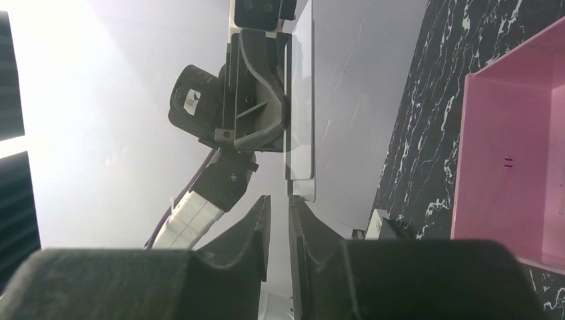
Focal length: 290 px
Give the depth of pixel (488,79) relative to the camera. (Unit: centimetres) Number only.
25.0
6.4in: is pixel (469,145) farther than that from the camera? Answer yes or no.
yes
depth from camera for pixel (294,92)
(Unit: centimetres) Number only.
15.8
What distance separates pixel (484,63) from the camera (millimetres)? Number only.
354
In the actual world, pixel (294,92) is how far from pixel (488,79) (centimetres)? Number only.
19.9
